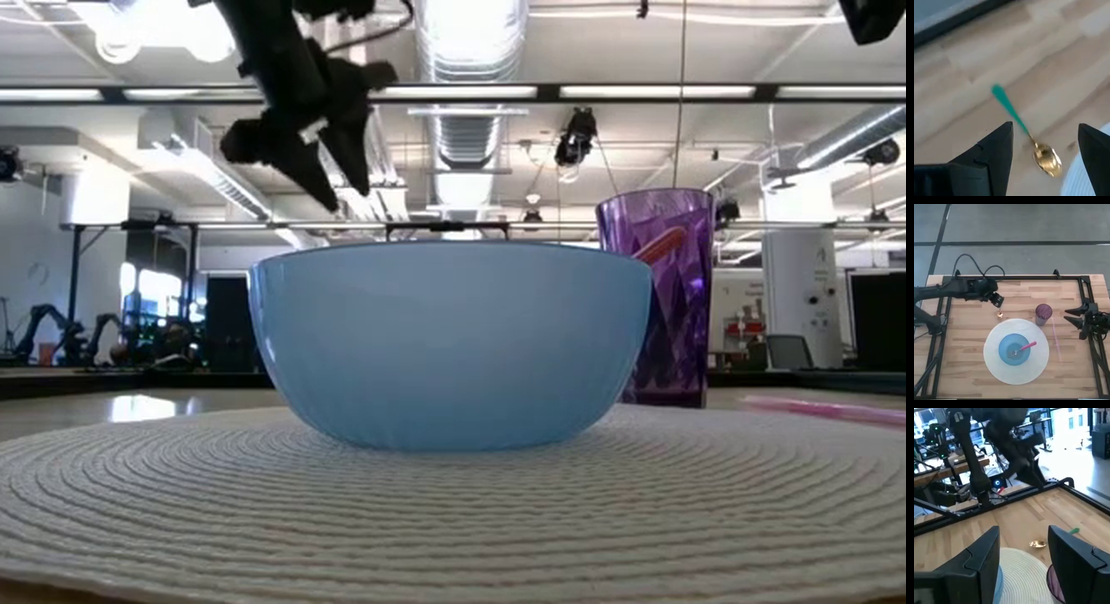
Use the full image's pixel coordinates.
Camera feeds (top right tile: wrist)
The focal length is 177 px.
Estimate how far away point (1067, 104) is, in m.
0.30
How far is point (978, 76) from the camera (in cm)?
29.7
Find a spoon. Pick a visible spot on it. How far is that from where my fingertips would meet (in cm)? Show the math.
Where the fingertips would meet: pixel (1048, 130), depth ~ 11.0 cm
Spoon: pixel (1020, 123), depth ~ 28.7 cm
Ahead = object depth - fingertip depth = 28.7 - 11.0 = 17.7 cm
Right of the fingertips ~ -2.9 cm
Down from the fingertips ~ 2.0 cm
Distance = sqrt(ahead**2 + right**2 + down**2) = sqrt(17.7**2 + (-2.9)**2 + 2.0**2) = 18.0 cm
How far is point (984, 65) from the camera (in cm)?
30.2
